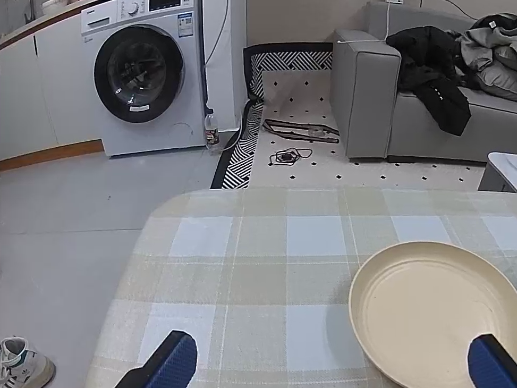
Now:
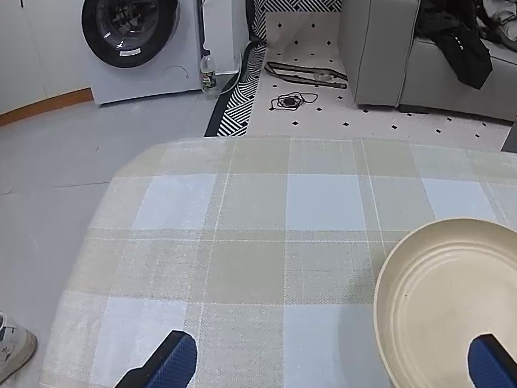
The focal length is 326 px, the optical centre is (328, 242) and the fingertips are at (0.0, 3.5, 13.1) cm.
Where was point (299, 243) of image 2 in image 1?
[297, 264]
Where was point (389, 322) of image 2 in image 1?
[362, 315]
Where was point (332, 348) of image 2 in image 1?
[322, 333]
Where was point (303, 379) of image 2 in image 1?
[301, 354]
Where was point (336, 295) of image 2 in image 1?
[324, 298]
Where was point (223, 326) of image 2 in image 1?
[242, 319]
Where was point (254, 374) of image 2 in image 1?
[264, 353]
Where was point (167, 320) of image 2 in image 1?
[200, 317]
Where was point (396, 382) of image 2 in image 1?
[371, 356]
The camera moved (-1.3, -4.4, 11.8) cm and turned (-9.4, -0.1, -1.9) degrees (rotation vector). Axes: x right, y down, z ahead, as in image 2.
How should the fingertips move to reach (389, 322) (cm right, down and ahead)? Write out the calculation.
In image 1: (362, 315)
Lens distortion: small
With the camera's turn undone = (362, 315) rotated by (9.4, 0.1, 1.9) degrees = (360, 261)
Disparity in y = 261 − 322 = -61 px
Pixels from centre = 261 − 242 = 19 px
Depth = (focal length × move down − pixels from centre × move ahead) ÷ disparity = (326 × (-4.4) − 19 × 11.8) ÷ (-61) = (-1434.4 − 224.2) ÷ (-61) = -1658.6 ÷ (-61) = 27.2 cm
Right of the camera ≈ 5.2 cm
Down from the camera ≈ 7.0 cm
Offset = (right, down, depth) − fingertips = (5.2, 7.0, 27.2) − (0.0, 3.5, 13.1) = (5.2, 3.5, 14.1) cm
Would the fingertips close on that exact spot? no
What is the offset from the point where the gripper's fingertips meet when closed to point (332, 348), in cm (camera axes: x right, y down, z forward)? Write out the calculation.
In image 1: (322, 333)
Lens distortion: small
With the camera's turn undone = (322, 333) rotated by (9.4, 0.1, 1.9) degrees = (321, 277)
Disparity in y = 277 − 348 = -71 px
Pixels from centre = 277 − 242 = 35 px
Depth = (focal length × move down − pixels from centre × move ahead) ÷ disparity = (326 × (-4.4) − 35 × 11.8) ÷ (-71) = (-1434.4 − 413) ÷ (-71) = -1847.4 ÷ (-71) = 26.0 cm
Right of the camera ≈ 0.4 cm
Down from the camera ≈ 8.8 cm
Offset = (right, down, depth) − fingertips = (0.4, 8.8, 26.0) − (0.0, 3.5, 13.1) = (0.4, 5.3, 12.9) cm
Would the fingertips close on that exact spot? no
